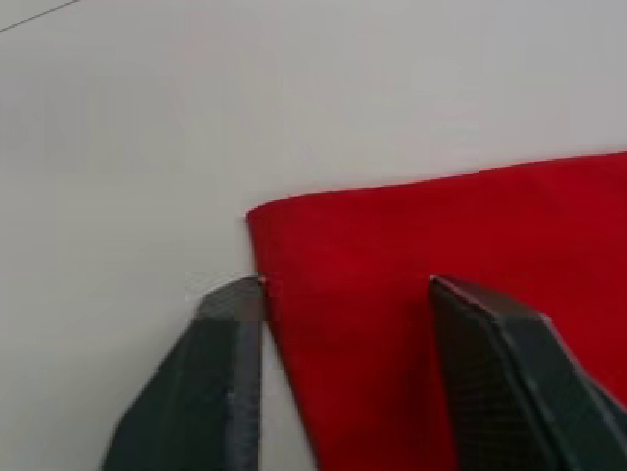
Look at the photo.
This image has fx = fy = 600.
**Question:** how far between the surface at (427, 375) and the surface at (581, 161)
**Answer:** About 6.0 cm

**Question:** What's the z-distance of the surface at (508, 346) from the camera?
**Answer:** About 6.9 cm

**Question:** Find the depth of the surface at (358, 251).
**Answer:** About 10.5 cm

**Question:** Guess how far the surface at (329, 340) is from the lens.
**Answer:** About 9.4 cm

